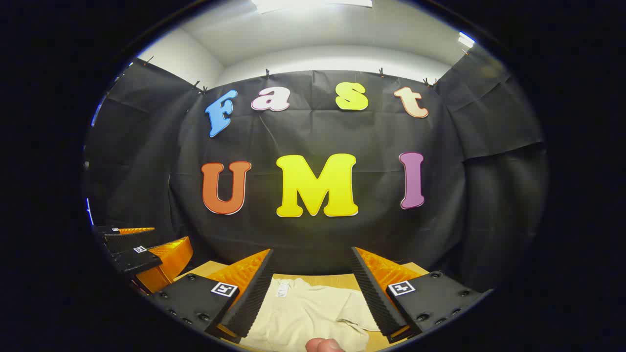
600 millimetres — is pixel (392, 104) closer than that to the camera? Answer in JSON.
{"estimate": false}

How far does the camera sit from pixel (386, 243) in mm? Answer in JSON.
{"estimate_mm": 638}

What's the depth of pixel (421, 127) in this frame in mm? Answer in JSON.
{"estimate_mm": 693}

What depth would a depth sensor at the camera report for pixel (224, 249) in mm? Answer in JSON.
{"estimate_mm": 660}

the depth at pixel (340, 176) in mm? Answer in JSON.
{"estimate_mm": 687}

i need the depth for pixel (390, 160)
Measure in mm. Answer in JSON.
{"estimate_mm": 685}

